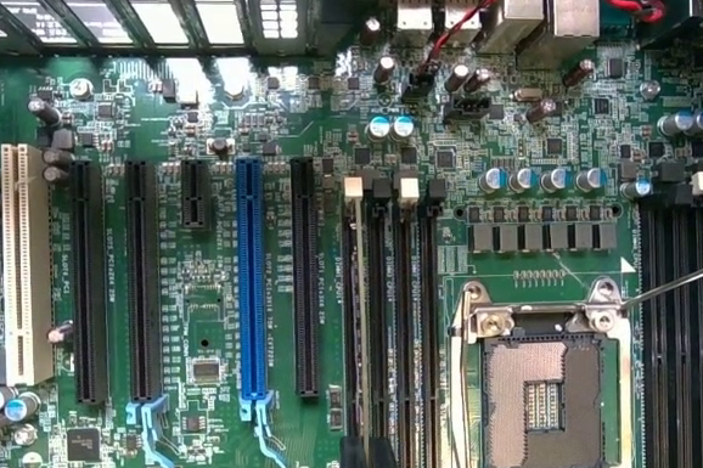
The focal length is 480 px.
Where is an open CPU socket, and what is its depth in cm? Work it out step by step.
Pixel: (541, 400)
Endpoints: (449, 398), (631, 393)
Apparent span = sqrt((631 - 449)^2 + (398 - 393)^2) = 182 px
Real span ≈ 7.8 cm
Distance = focal length * real span / apparent span = 480 * 7.8 / 182 = 20.6 cm
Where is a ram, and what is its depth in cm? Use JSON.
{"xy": [359, 326], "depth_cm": 18.9}
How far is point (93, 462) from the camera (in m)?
0.184
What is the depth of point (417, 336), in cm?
19.1
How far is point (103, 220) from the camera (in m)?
0.184
